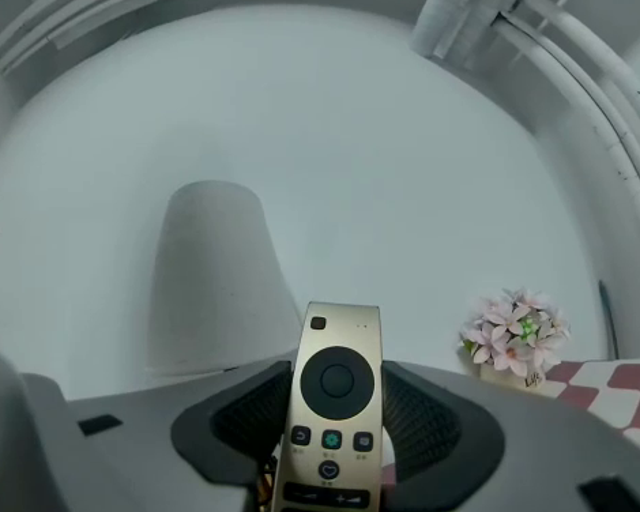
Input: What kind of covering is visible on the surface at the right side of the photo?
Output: The surface at the right has a red and white checked covering.
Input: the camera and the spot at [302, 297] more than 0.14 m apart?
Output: yes
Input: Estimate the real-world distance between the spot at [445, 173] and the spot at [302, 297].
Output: 0.441 m
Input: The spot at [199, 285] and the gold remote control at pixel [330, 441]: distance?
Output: 0.140 m
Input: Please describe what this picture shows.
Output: A gripper holds a gold remote control with dark buttons in front of a pale wall, with a lampshade-like object to the left and a small pot of pink flowers beside a checked cloth to the right.
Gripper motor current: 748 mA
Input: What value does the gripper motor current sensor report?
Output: The gripper motor current sensor reports 748 mA.
